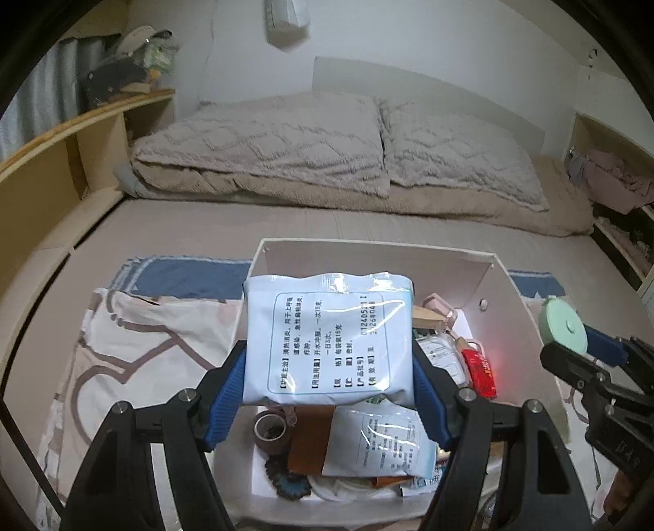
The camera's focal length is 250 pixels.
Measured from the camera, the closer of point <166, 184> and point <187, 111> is point <166, 184>.
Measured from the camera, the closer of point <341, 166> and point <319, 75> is point <341, 166>.
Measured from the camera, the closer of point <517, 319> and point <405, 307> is point <405, 307>.
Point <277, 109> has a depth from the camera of 20.0 inches.
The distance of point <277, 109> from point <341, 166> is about 9.2 inches.
